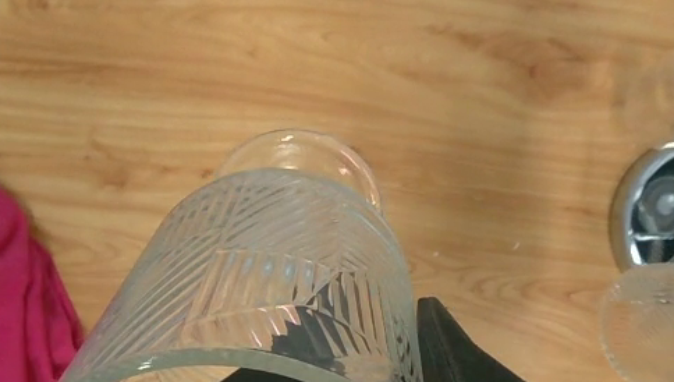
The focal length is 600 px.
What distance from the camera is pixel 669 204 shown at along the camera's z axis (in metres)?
0.44

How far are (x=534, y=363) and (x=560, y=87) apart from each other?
0.722 feet

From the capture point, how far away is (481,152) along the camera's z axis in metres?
0.47

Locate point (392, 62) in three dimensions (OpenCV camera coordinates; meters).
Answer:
(0.044, -0.101, 0.478)

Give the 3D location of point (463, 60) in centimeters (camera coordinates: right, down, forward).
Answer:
(10.1, -10.3, 47.7)

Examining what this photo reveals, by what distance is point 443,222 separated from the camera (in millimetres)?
465

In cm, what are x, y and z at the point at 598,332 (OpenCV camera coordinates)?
(20.7, 11.2, 45.5)

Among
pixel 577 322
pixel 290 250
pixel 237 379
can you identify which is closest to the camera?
pixel 237 379

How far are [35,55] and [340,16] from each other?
0.772 ft

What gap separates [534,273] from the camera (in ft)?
1.51

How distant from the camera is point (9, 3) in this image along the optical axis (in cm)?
48.7

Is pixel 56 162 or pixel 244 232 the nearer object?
pixel 244 232

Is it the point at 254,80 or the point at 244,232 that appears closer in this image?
the point at 244,232

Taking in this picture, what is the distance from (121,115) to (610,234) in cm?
39.3

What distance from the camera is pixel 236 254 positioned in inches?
4.30

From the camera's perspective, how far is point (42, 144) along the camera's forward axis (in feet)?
1.56

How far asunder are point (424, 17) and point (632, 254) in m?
0.25

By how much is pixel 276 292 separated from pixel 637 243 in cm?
42.0

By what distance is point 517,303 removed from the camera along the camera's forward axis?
1.503 ft

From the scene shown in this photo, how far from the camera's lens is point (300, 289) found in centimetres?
10.1

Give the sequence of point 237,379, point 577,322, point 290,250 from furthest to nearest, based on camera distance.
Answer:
point 577,322, point 290,250, point 237,379

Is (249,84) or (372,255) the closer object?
(372,255)

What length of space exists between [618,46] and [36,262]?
477mm
